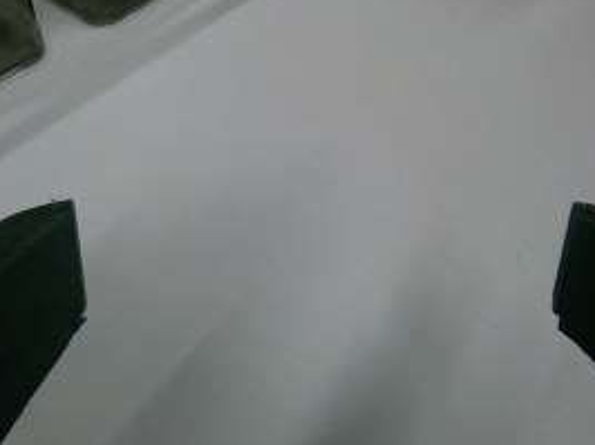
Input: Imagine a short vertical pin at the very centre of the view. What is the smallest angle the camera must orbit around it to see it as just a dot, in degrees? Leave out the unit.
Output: 35
